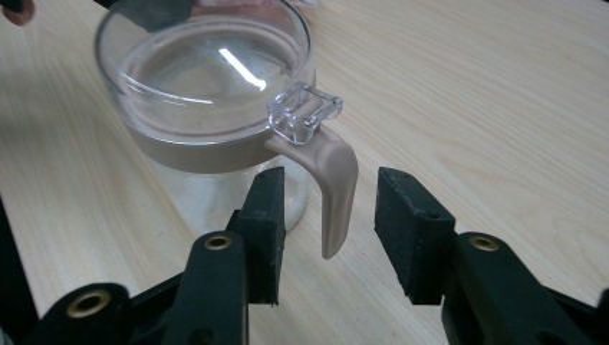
pixel (269, 193) range from camera: 8.4 centimeters
lens-to-pixel (35, 157) distance: 21.2 centimeters
pixel (526, 177) to pixel (35, 157) straight line: 33.6 centimeters
pixel (454, 190) vs pixel (58, 279) nearer camera: pixel (58, 279)
distance pixel (418, 232) to pixel (593, 137): 25.7 centimeters
sensor-to-pixel (526, 177) distance: 21.2 centimeters
which farther pixel (593, 137) or pixel (418, 232): pixel (593, 137)
pixel (269, 193) to pixel (454, 190) dist: 16.1 centimeters
